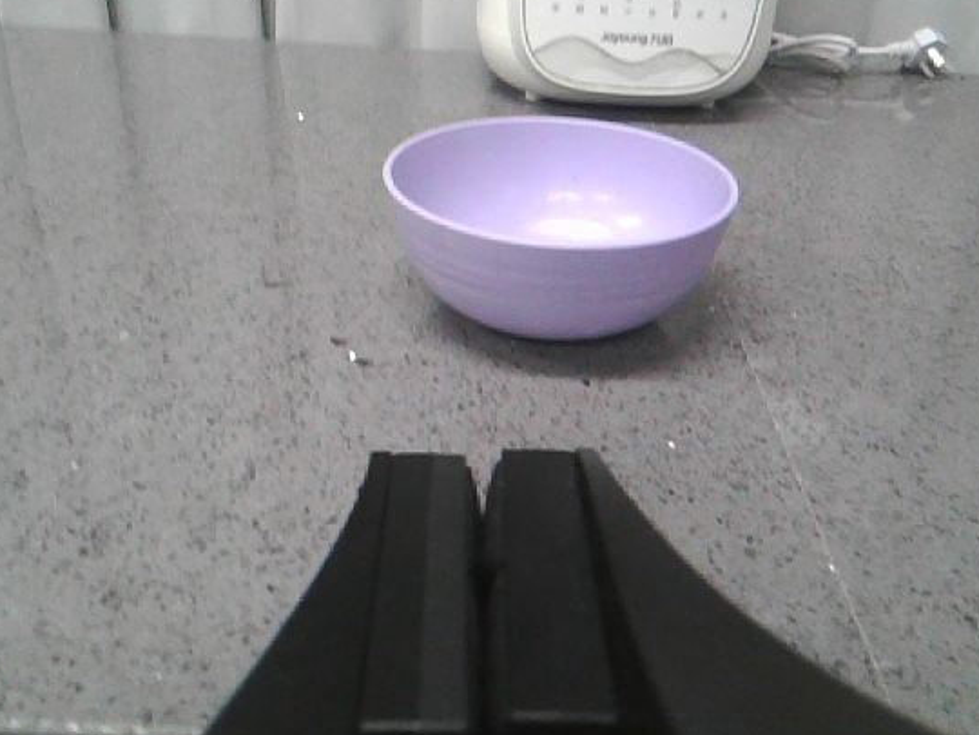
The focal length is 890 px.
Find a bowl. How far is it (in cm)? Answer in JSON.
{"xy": [552, 225], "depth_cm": 39.7}
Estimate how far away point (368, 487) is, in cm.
10.4
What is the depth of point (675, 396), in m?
0.316
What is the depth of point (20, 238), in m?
0.414
